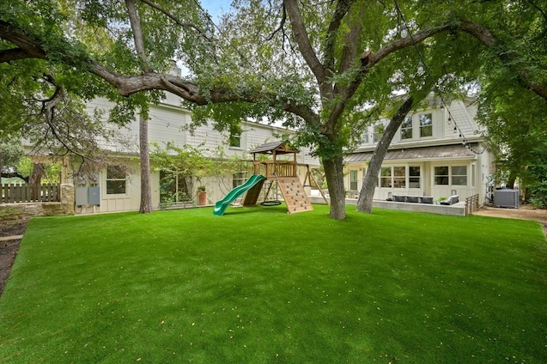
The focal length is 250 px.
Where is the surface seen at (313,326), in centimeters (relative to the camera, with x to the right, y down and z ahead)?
(41, 150, 260)

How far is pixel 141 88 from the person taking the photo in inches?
204

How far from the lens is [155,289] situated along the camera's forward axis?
347 centimetres

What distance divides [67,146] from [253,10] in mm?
7914

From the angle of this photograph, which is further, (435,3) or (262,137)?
(262,137)

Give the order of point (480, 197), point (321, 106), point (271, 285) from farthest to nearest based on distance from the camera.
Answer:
1. point (480, 197)
2. point (321, 106)
3. point (271, 285)

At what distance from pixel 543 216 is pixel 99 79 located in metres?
17.0

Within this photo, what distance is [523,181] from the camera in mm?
13695

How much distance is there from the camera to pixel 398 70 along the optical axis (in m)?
8.81

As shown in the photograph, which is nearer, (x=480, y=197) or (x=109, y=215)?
(x=109, y=215)

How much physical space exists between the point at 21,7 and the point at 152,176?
32.0 feet

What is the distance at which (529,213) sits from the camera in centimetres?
1161

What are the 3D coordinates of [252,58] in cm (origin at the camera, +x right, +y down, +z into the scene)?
(-78, -446, 910)

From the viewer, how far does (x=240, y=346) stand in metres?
2.30

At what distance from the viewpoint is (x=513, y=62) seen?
4145 mm

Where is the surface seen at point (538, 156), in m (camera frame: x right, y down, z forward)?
(12.65, -1.21, 12.01)

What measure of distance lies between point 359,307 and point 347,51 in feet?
26.2

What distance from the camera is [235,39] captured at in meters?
8.63

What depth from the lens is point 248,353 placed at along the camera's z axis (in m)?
2.22

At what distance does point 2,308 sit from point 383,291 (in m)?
4.76

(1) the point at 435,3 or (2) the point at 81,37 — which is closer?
(1) the point at 435,3

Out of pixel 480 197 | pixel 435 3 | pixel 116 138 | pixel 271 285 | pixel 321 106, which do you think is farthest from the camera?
pixel 480 197

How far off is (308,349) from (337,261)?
8.27 feet
